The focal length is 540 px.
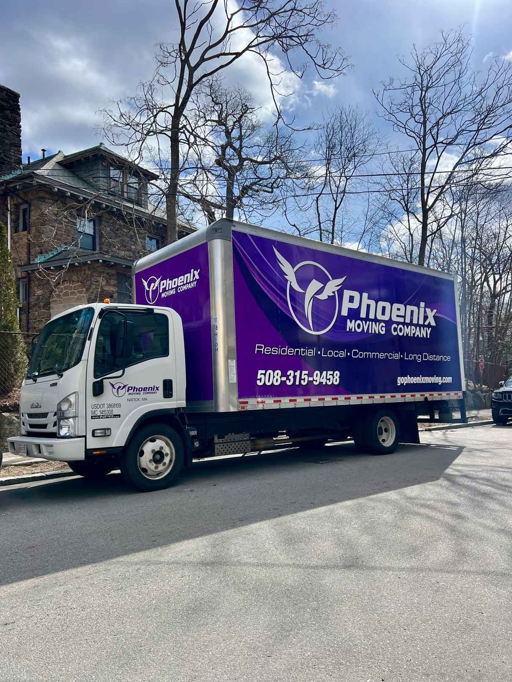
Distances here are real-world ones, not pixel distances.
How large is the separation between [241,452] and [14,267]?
60.7ft

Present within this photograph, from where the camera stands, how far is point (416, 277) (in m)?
11.8

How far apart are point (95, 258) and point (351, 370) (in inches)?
586

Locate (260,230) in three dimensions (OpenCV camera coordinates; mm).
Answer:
(78, -1780, 8680)

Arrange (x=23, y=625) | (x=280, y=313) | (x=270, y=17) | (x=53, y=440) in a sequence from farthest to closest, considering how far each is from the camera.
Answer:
(x=270, y=17)
(x=280, y=313)
(x=53, y=440)
(x=23, y=625)

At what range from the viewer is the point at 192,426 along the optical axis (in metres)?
8.26

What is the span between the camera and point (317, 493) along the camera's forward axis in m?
7.26

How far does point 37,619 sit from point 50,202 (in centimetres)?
2167

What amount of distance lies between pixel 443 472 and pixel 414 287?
14.6ft

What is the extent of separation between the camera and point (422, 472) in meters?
8.77

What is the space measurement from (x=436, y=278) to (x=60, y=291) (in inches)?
655

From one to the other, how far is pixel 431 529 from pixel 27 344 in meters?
15.1

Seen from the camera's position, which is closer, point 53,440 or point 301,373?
point 53,440

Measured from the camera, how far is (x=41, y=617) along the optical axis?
3580 millimetres

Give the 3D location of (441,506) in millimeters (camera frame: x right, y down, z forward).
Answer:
(2177, 1951, 6359)

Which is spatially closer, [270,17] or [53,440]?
[53,440]

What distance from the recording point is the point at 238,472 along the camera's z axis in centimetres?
932

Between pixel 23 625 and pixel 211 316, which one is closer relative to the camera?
pixel 23 625

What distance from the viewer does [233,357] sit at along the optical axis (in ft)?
26.5

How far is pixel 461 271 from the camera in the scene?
2992 centimetres

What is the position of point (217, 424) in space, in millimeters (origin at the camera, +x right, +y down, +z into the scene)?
(-600, 1313, 8477)

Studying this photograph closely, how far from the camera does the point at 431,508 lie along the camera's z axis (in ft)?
20.7

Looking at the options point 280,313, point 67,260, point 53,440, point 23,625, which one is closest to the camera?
point 23,625
